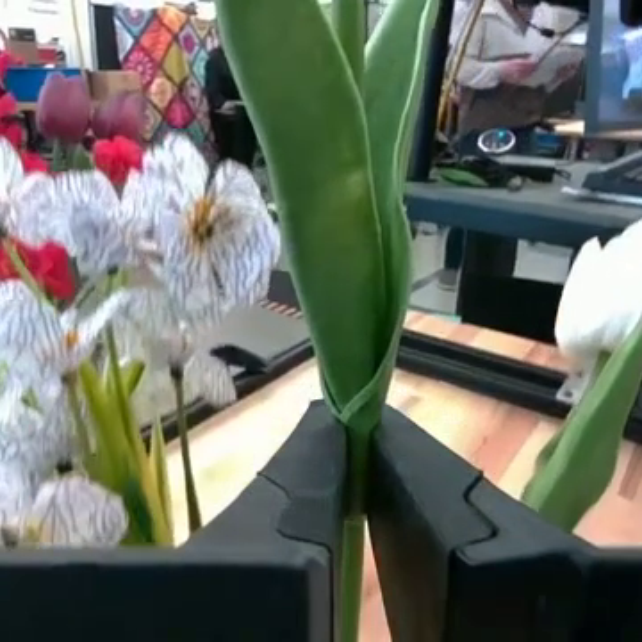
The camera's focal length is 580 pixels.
> Let's figure out how wide the flower @ (65, 95) is. Measure in m. Just the number.
0.031
> What's the camera's distance to the flower @ (65, 95) in m? Just the number.
0.367
